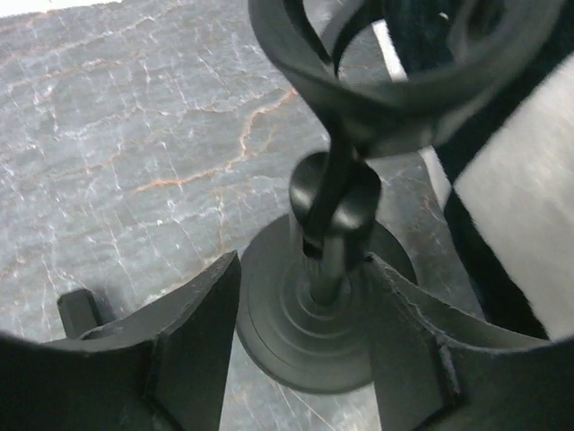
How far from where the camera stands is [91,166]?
28.2 centimetres

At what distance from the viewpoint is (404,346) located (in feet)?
0.265

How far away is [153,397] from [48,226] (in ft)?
0.829

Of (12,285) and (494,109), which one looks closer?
(494,109)

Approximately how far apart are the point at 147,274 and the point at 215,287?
16.3 centimetres

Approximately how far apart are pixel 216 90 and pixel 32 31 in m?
0.171

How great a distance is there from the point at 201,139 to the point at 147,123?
4.4cm

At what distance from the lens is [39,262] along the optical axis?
0.852 feet

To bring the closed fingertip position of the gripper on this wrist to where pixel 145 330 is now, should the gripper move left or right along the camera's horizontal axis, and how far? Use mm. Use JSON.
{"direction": "left", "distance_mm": 32}

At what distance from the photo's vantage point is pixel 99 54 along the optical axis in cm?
31.7

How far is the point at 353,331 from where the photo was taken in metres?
0.213

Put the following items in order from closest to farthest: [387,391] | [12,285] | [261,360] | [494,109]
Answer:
[387,391]
[494,109]
[261,360]
[12,285]

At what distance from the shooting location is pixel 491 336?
0.070 meters

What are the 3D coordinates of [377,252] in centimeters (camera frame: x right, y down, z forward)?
(5.3, 2.2, 22.7)

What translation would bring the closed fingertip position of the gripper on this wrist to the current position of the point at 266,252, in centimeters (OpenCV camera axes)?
(-1.7, 0.5, 8.5)

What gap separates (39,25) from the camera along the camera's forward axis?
331mm

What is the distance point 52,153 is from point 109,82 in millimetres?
69

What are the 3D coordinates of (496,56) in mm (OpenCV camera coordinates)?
(28, -21, 50)

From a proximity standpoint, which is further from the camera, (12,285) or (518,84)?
(12,285)

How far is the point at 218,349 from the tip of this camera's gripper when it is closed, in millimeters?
54

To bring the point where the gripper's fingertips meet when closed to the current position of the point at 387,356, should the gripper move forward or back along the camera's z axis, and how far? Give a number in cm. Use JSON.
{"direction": "back", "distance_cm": 5.4}

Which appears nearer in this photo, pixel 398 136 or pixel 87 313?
pixel 398 136

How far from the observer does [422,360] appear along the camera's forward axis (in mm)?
68

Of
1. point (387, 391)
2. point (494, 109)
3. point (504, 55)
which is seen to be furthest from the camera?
point (494, 109)

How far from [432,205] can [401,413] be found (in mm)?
192

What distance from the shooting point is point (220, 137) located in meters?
0.282

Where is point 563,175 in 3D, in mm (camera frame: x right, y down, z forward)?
(76, -11, 103)
